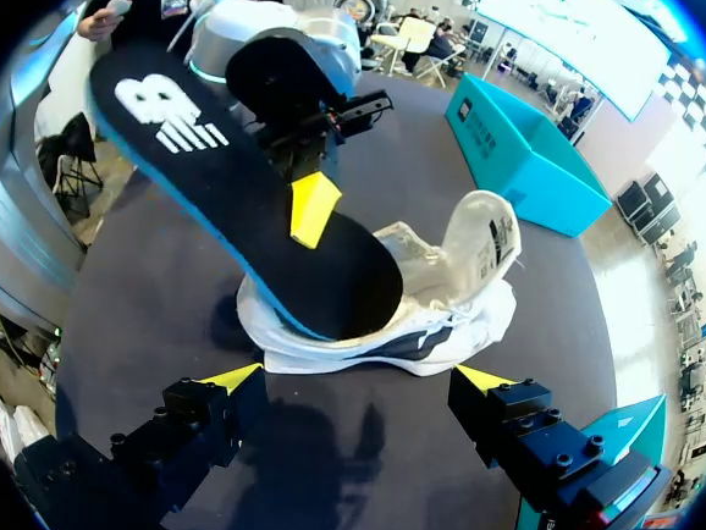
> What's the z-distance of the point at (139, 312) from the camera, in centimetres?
It's about 22.1 centimetres away.
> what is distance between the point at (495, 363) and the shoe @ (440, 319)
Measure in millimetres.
Estimated: 163 millimetres.
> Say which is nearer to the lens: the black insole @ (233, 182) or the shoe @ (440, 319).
That would be the black insole.
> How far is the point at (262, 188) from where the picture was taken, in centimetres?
Maybe 12.2 centimetres.
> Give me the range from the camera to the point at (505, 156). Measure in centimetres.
Around 34.6 centimetres.
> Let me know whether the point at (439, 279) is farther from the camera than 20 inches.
No
